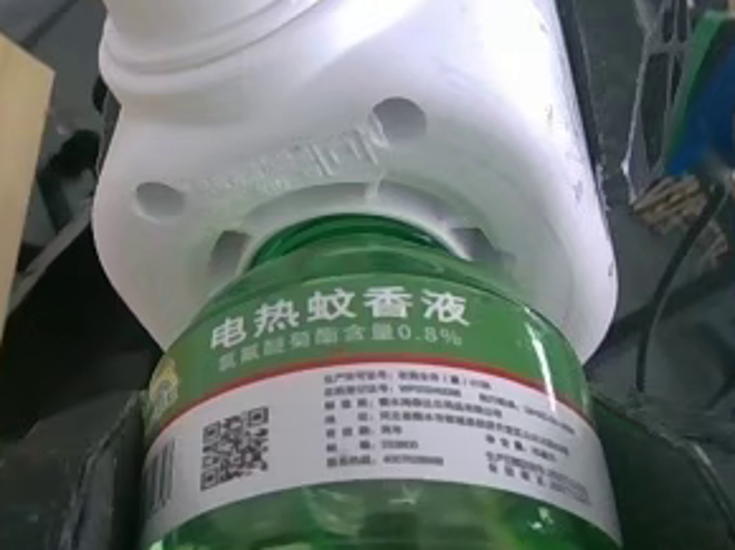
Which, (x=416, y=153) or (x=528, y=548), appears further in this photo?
(x=416, y=153)

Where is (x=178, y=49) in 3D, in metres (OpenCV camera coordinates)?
(-0.018, -0.021, 0.096)

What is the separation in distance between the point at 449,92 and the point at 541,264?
2.3cm

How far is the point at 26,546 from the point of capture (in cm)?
6.4

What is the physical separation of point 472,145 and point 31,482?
0.05 metres

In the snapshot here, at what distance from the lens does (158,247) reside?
4.22 inches

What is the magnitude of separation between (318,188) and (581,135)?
0.103ft

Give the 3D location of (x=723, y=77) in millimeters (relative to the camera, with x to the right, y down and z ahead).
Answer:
(123, -68, 366)

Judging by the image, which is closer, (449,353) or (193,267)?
(449,353)

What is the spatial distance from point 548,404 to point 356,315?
0.055 feet

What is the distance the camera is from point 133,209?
0.10 meters

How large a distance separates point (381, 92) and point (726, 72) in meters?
0.30

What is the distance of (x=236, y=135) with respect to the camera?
0.10 m

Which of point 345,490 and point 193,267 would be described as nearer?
point 345,490

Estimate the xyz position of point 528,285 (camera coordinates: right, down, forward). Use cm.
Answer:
(1.7, 0.1, 11.1)

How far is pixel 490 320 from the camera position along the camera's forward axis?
3.21 inches

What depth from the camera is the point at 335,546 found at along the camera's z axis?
0.231 feet

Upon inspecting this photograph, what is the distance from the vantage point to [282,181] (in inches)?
3.96

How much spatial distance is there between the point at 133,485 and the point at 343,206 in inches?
1.38

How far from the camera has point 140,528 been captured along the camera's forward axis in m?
0.08

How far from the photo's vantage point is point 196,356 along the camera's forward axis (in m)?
0.08
